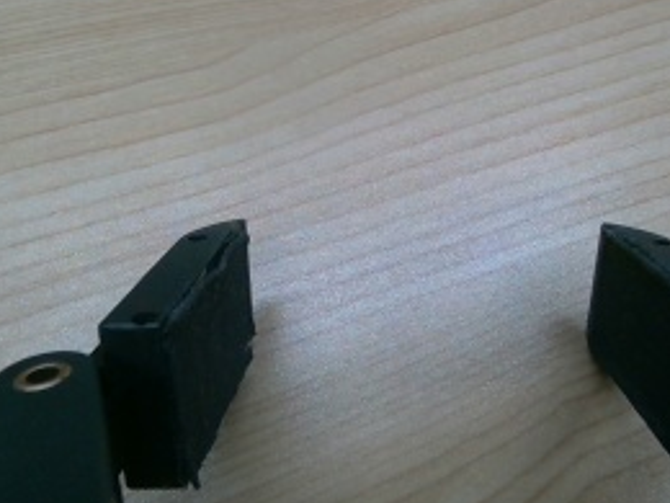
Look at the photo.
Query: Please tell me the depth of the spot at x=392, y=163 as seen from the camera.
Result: Maybe 0.126 m.
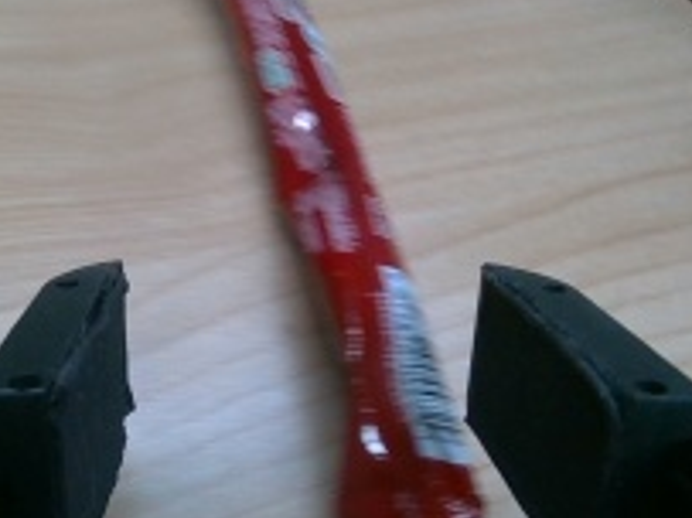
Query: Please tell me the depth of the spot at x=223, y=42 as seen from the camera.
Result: Maybe 0.184 m.
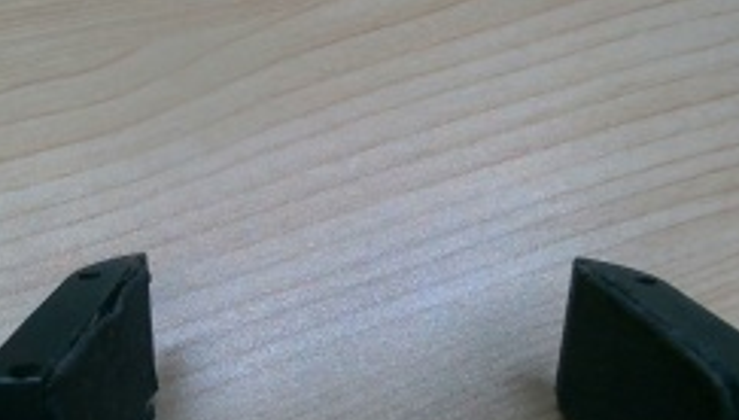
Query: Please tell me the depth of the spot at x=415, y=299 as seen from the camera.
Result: Maybe 0.116 m.
